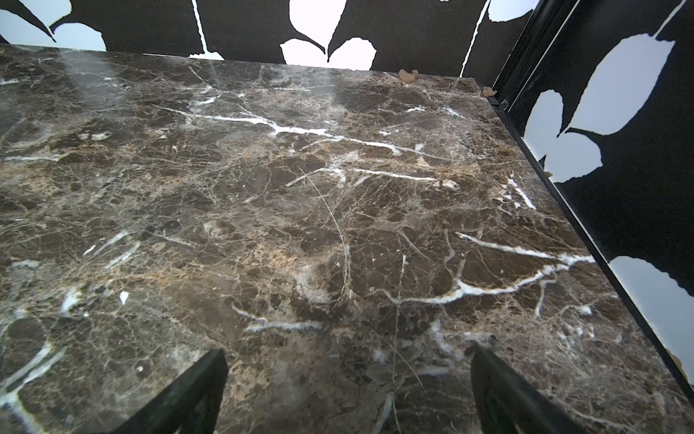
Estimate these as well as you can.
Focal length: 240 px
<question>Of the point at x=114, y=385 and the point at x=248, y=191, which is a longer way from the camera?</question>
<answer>The point at x=248, y=191, by depth.</answer>
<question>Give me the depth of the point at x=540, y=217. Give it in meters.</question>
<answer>About 0.230 m from the camera.</answer>
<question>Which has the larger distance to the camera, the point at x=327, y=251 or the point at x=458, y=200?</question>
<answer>The point at x=458, y=200 is deeper.</answer>
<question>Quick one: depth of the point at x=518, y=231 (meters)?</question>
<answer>I'd say 0.218 m.</answer>
